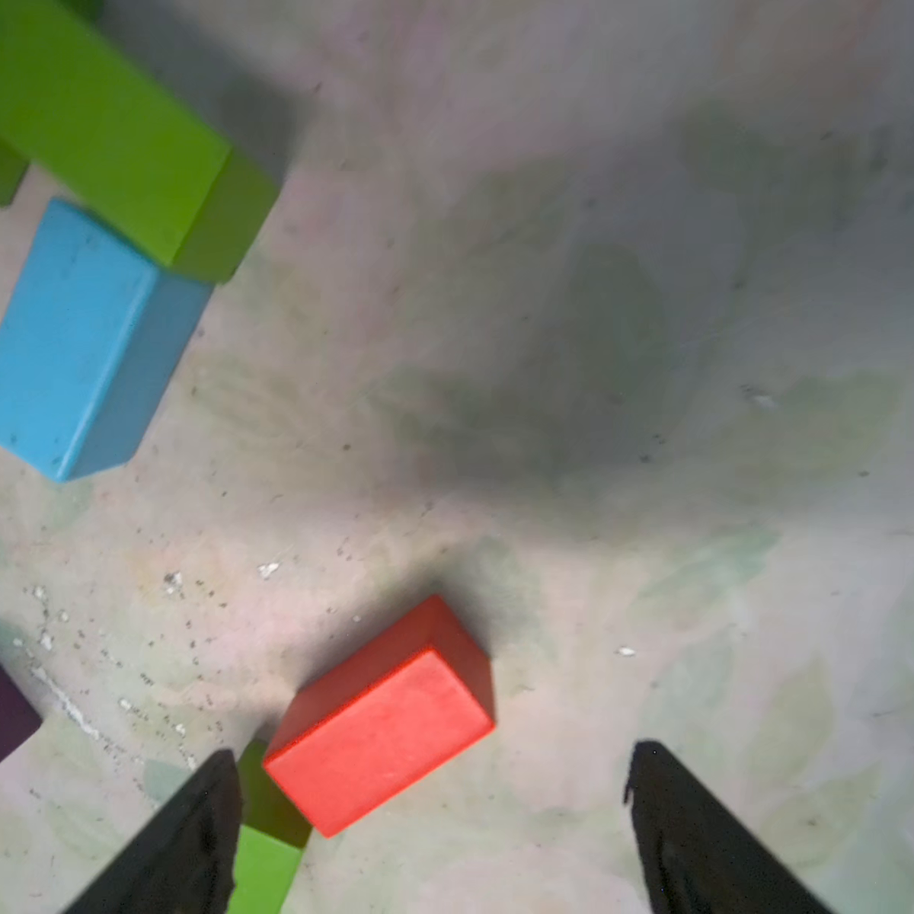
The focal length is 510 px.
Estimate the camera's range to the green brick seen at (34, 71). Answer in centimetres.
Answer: Approximately 11.2 cm.
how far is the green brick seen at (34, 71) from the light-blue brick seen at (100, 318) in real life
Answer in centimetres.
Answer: Approximately 4.9 cm.
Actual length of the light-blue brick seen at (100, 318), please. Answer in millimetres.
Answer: Approximately 58 mm.
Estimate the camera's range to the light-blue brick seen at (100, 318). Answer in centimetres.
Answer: Approximately 12.4 cm.
